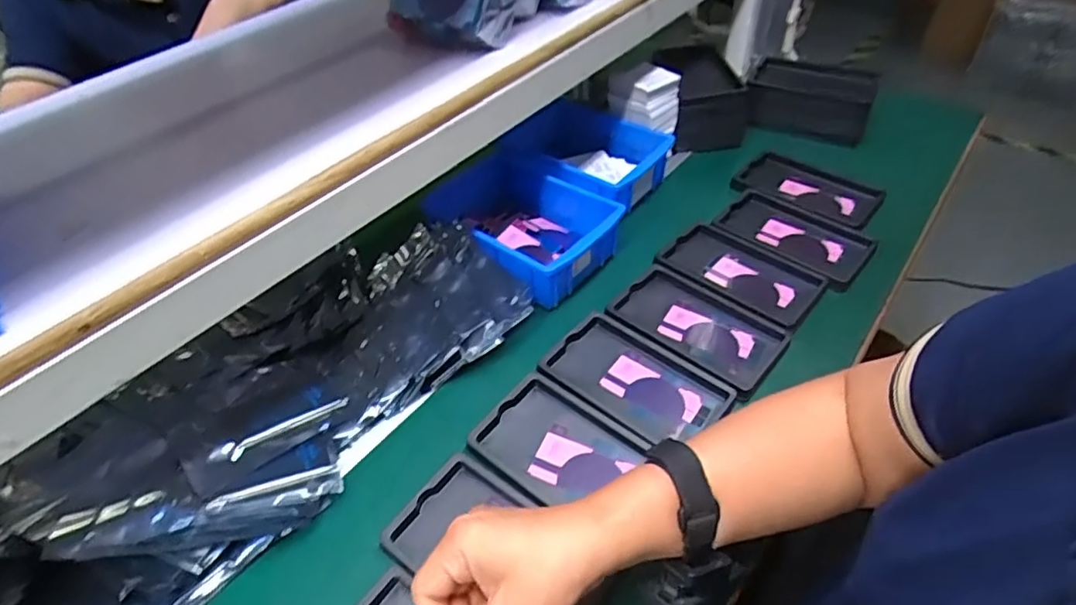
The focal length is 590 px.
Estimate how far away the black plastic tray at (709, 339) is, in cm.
58.8
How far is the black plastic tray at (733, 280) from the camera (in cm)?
64.1
